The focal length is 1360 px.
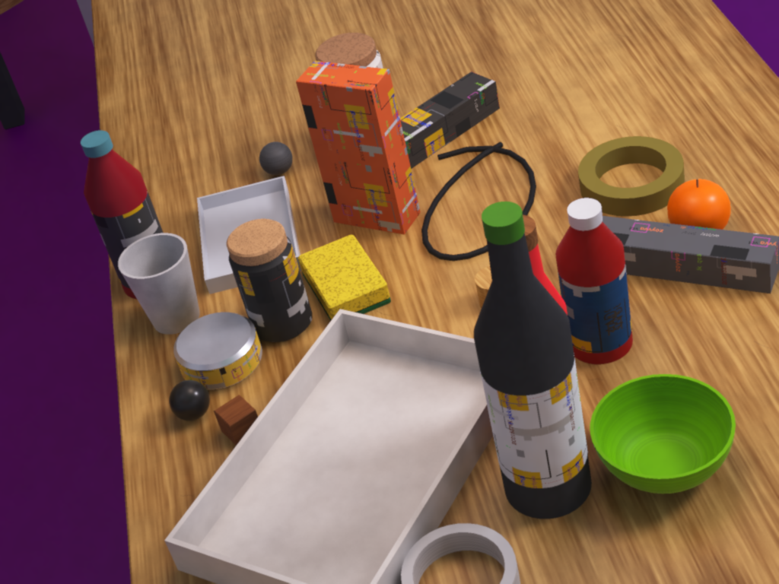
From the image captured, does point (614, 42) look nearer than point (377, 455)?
No

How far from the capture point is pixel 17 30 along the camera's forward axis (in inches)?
149.82

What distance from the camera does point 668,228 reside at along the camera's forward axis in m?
1.359

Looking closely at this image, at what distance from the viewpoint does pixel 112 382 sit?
2.597 m

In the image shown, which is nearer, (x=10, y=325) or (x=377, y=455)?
(x=377, y=455)

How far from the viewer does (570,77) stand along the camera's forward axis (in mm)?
1672

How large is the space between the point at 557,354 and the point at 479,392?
0.803 ft

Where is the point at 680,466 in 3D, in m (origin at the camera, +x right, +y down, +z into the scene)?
(0.250, 0.150, 1.171)

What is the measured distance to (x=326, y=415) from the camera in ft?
4.269

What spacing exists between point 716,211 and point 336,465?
458 mm

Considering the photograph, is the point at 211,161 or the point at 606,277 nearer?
the point at 606,277

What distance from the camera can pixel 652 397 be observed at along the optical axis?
1.202 metres

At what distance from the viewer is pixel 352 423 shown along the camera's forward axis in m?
1.286

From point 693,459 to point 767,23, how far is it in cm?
216.5

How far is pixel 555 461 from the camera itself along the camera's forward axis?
1116 millimetres

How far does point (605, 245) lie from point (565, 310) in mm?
99

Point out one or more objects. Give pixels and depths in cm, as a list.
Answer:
- ball (189, 400): 130.9 cm
- bottle (529, 378): 105.3 cm

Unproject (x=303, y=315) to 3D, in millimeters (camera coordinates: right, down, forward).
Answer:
(-88, 24, 1388)
